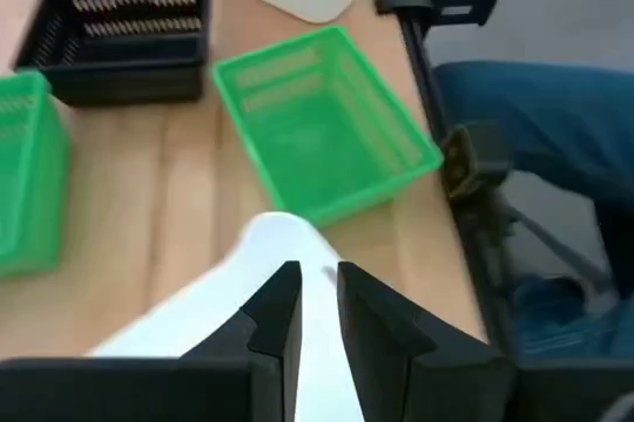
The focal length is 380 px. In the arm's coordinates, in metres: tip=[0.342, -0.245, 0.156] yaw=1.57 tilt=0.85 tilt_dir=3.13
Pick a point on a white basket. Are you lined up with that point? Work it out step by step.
White basket: pixel (203, 315)
Spot straight below the gripper: (299, 363)
Gap right in the image ≈ -0.059 m
Gap up in the image ≈ 0.021 m
Image right, in the arm's axes = (cos(yaw), sin(yaw)) = (cos(1.57), sin(1.57)) = (0.001, 1.000)
Image up, in the arm's axes = (-sin(yaw), cos(yaw)) = (-1.000, 0.001)
Move = gap right * image right + gap up * image up = -0.059 * (0.001, 1.000) + 0.021 * (-1.000, 0.001) = (-0.021, -0.059) m
New position = tip + move = (0.342, -0.245) + (-0.021, -0.059) = (0.321, -0.304) m
Length of the move = sqrt((-0.021)^2 + (-0.059)^2) = 0.063 m
Lined up (within 0.02 m)? 0.063 >= 0.02, so no
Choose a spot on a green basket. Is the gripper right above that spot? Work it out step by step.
Green basket: pixel (323, 123)
Spot straight below the gripper: (299, 363)
Gap right in the image ≈ 0.026 m
Gap up in the image ≈ 0.200 m
Image right, in the arm's axes = (cos(yaw), sin(yaw)) = (cos(1.57), sin(1.57)) = (0.001, 1.000)
Image up, in the arm's axes = (-sin(yaw), cos(yaw)) = (-1.000, 0.001)
Move = gap right * image right + gap up * image up = 0.026 * (0.001, 1.000) + 0.200 * (-1.000, 0.001) = (-0.200, 0.026) m
New position = tip + move = (0.342, -0.245) + (-0.200, 0.026) = (0.142, -0.219) m
Length of the move = sqrt((-0.200)^2 + 0.026^2) = 0.202 m
Lined up (within 0.02 m)? 0.202 >= 0.02, so no
